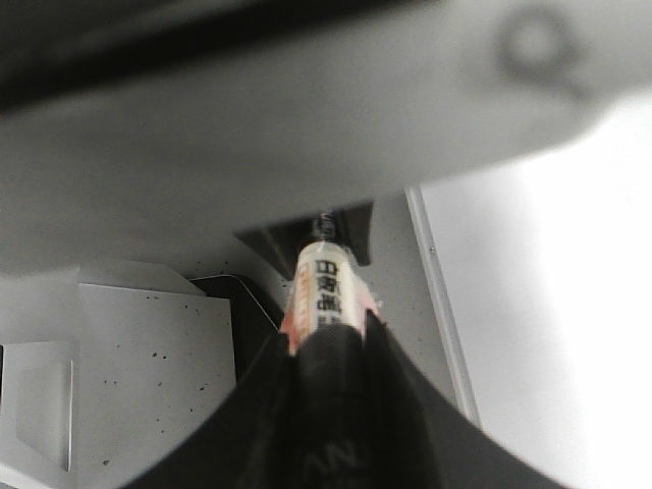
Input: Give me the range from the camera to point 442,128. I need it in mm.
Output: 65
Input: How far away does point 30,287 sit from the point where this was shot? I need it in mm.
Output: 503
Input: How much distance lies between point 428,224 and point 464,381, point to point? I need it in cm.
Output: 13.1
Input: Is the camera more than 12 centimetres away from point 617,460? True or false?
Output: true
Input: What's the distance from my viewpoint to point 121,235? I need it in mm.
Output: 69
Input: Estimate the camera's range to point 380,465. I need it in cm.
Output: 7.0
